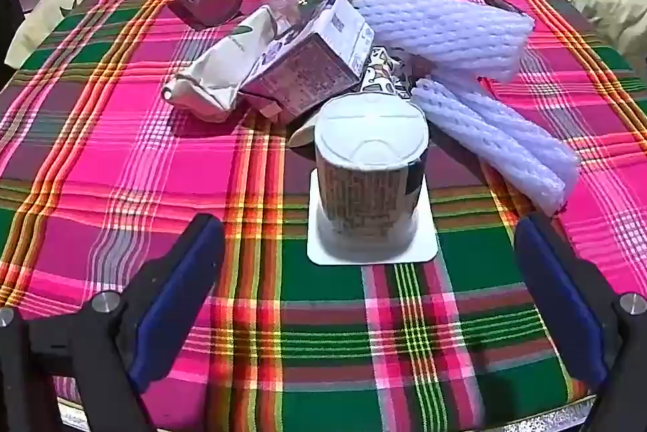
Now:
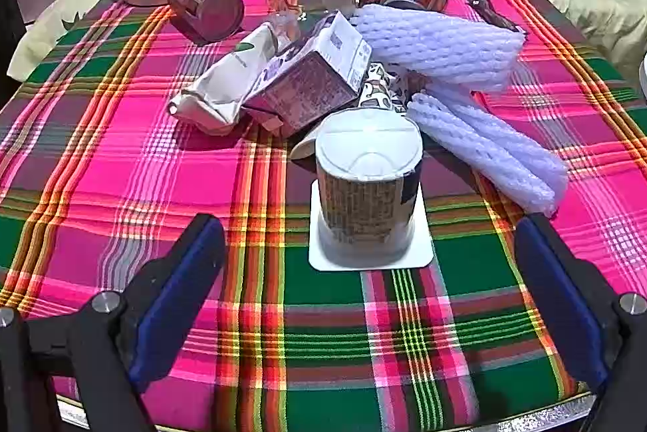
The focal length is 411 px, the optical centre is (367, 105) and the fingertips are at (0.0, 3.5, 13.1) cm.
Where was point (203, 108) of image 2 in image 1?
[199, 93]
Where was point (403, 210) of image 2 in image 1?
[407, 201]
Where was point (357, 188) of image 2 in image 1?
[358, 178]
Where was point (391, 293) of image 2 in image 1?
[393, 289]
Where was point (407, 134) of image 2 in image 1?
[412, 120]
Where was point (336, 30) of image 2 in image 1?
[337, 13]
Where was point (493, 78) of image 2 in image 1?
[501, 64]
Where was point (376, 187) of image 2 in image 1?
[379, 177]
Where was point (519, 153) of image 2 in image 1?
[529, 142]
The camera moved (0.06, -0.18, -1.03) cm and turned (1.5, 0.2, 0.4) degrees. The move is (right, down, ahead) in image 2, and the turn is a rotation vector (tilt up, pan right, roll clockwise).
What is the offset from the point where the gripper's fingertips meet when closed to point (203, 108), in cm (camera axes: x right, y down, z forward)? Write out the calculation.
In image 1: (199, 93)
Lens distortion: small
Without the rotation = (199, 93) rotated by (-1.5, -0.2, -0.4) degrees = (197, 105)
Shift in x = 197 - 203 = -6 px, too small to triangulate
Estimated depth ≈ 23.3 cm
Right of the camera ≈ -9.9 cm
Down from the camera ≈ 0.1 cm
Offset = (right, down, depth) - fingertips = (-9.9, 0.1, 23.3) - (0.0, 3.5, 13.1) = (-9.9, -3.4, 10.2) cm
Between the fingers? no
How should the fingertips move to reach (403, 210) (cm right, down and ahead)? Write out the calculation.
In image 1: (407, 201)
Lens distortion: small
Without the rotation = (407, 201) rotated by (-1.5, -0.2, -0.4) degrees = (407, 212)
Shift in x = 407 - 403 = 4 px, too small to triangulate
Estimated depth ≈ 17.6 cm
Right of the camera = (x - centre x) · depth / focal length = (403 - 367) · 17.6 / 411 = 1.5 cm
Down from the camera = (y - centre y) · depth / focal length = (210 - 105) · 17.6 / 411 = 4.5 cm
Offset = (right, down, depth) - fingertips = (1.5, 4.5, 17.6) - (0.0, 3.5, 13.1) = (1.5, 1.0, 4.5) cm
Between the fingers? no
